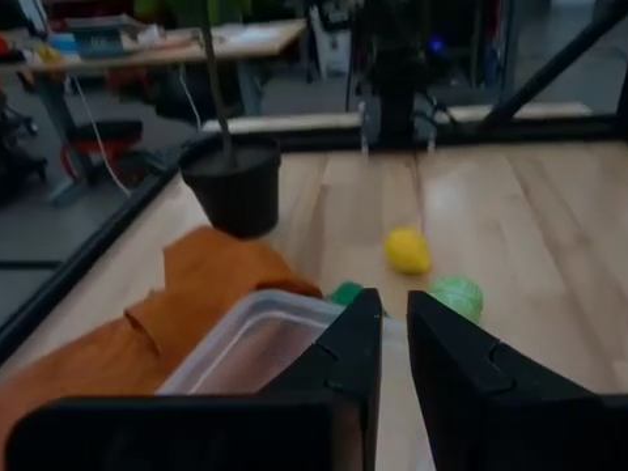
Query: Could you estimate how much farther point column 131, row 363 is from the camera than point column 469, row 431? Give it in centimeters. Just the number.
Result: 30.4
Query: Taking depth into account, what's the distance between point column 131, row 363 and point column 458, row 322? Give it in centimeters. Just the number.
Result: 34.9
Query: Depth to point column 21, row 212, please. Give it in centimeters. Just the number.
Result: 265.5
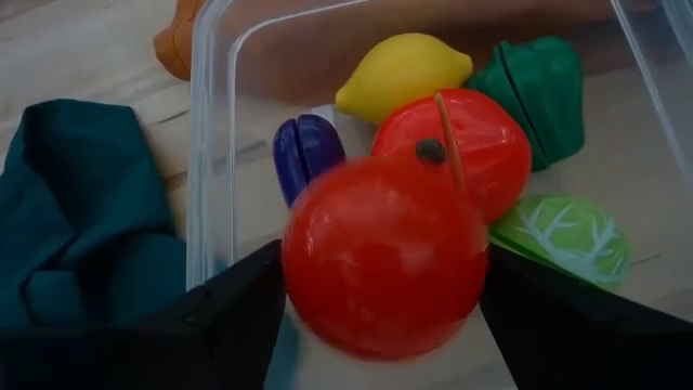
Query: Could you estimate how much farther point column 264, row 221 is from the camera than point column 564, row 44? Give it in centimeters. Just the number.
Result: 4.9
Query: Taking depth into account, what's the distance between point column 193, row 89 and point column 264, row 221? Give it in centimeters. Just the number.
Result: 7.8
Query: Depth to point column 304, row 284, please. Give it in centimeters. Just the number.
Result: 8.0
